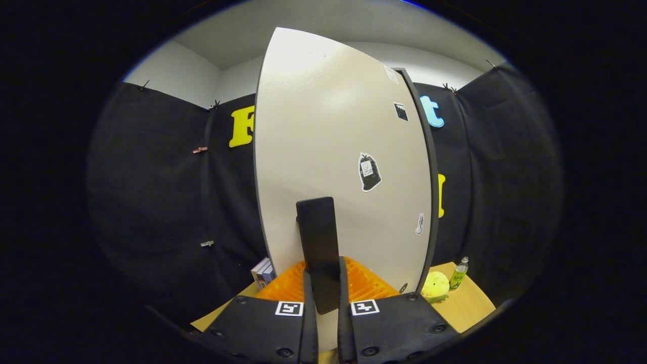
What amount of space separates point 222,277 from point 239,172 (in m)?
0.866

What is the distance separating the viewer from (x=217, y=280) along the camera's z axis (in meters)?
0.780

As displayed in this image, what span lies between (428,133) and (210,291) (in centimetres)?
144.6

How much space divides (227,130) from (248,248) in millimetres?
884

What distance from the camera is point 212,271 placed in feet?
2.553

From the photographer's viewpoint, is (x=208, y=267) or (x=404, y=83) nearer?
(x=404, y=83)

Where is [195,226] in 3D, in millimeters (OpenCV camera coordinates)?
(-828, 273, 765)

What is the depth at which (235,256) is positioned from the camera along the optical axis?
904 millimetres

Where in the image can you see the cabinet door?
(328, 151)

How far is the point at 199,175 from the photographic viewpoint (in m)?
0.842

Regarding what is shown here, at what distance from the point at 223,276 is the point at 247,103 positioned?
4.492 ft

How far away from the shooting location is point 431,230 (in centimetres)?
30.7

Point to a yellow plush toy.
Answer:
(435,286)

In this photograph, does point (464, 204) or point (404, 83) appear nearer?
point (404, 83)

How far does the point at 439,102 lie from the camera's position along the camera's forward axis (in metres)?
0.814

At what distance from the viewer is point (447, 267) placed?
2.026ft

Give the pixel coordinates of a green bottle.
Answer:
(458,275)

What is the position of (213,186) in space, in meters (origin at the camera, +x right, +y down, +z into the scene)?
(-0.732, -0.017, 0.877)

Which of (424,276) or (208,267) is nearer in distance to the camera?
(424,276)

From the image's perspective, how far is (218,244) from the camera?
2.898 feet

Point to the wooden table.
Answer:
(470,306)
